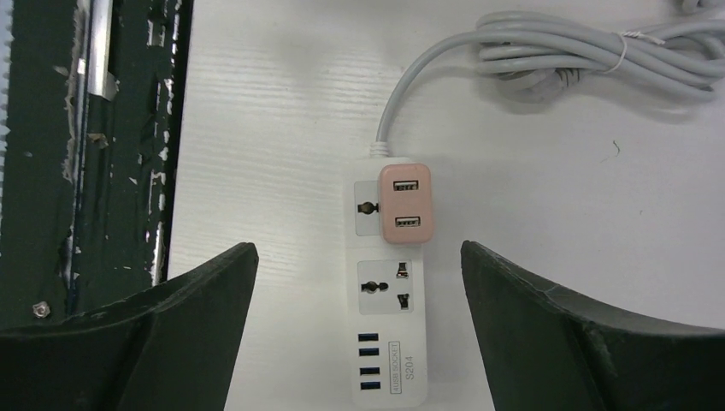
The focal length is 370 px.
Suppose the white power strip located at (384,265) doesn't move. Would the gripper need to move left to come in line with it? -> no
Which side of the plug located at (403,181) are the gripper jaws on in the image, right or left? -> left
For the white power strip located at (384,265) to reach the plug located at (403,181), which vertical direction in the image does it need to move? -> up
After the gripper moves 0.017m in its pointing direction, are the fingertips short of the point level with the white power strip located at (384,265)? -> yes
